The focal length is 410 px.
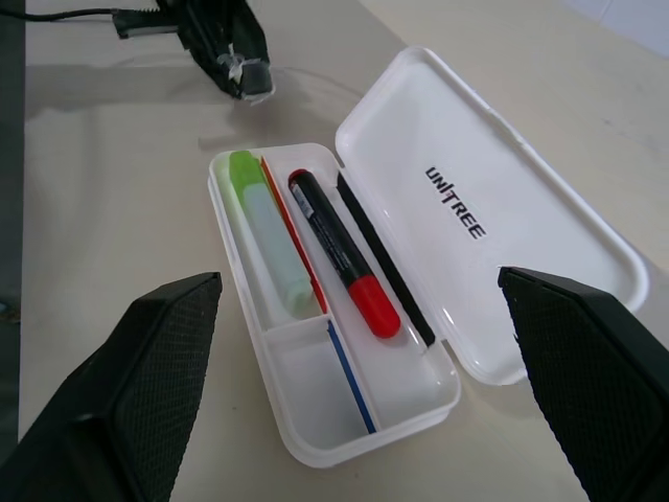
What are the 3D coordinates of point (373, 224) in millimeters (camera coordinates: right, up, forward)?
(30, 17, 275)

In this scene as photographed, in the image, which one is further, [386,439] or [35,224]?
[35,224]

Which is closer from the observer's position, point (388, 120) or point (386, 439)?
point (386, 439)

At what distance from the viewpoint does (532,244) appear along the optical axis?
215 millimetres

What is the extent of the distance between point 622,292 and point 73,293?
11.02 inches

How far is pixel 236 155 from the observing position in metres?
0.27

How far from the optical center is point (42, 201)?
27.0 centimetres

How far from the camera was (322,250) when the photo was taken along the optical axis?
0.27m

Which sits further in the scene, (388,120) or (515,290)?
(388,120)

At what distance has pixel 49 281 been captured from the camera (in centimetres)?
23.4

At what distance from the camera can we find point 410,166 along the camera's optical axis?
27.5cm

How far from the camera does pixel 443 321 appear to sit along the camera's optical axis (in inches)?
9.29

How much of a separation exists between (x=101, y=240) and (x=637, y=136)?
0.52 meters

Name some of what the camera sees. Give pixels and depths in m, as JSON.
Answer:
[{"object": "pencil case", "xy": [315, 443], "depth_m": 0.192}, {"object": "red marker", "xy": [343, 251], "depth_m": 0.242}]

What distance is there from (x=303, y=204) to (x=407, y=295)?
0.09 metres

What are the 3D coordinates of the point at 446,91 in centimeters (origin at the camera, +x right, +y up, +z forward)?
(7.6, 10.2, 26.1)

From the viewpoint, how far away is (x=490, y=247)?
23.1 centimetres

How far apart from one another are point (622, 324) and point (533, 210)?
164 mm
